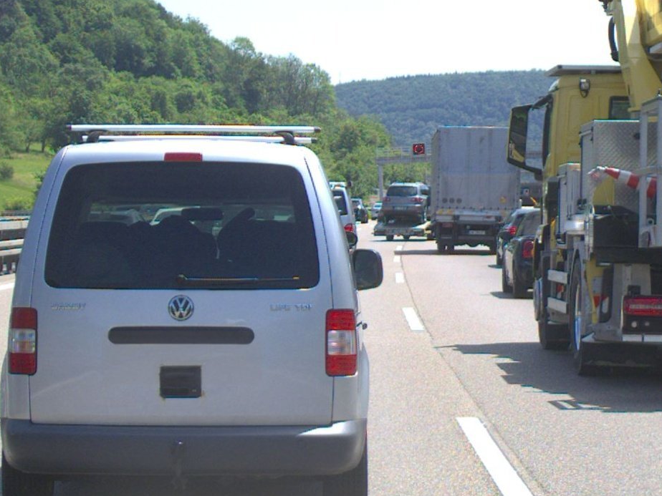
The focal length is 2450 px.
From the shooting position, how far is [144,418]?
10.8m

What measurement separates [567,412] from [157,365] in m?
7.55

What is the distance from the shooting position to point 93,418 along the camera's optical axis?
425 inches

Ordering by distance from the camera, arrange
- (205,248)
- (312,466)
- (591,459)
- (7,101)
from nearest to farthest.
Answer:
(312,466)
(205,248)
(591,459)
(7,101)

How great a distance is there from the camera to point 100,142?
493 inches

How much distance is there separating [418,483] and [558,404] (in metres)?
5.46

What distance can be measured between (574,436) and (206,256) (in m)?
5.41

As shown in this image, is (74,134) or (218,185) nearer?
(74,134)

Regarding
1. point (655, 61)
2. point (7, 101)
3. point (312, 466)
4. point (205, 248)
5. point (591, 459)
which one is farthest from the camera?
point (7, 101)

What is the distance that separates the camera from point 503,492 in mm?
12929

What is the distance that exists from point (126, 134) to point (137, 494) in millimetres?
1707

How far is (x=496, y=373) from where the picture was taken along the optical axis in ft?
71.6

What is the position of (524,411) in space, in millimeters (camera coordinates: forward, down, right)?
(18084, 1193, 1427)

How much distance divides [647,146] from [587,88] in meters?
4.48

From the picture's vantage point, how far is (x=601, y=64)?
2508 centimetres

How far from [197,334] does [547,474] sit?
3.62 m

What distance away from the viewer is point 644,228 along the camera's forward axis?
19.9 m

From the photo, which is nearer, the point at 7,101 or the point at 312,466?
the point at 312,466

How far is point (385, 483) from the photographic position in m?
13.4

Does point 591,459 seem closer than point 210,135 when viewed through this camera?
No

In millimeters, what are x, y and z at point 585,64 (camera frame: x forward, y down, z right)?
(24915, -1860, 2587)

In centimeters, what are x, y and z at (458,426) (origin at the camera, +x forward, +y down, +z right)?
(1666, 121, 86)

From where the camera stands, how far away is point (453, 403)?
60.9 feet
